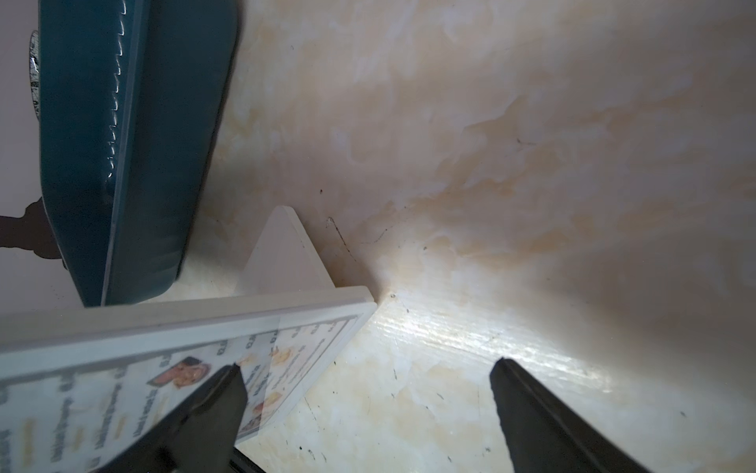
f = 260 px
1. Before grasping the dark blue tray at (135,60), should you move the gripper right?
(A) Yes
(B) No
B
2. How far in front of the tool tip does the dark blue tray sit along the gripper's axis, ignoring sideways offset?
(A) 25.3 centimetres
(B) 6.5 centimetres
(C) 12.8 centimetres
(D) 50.0 centimetres
C
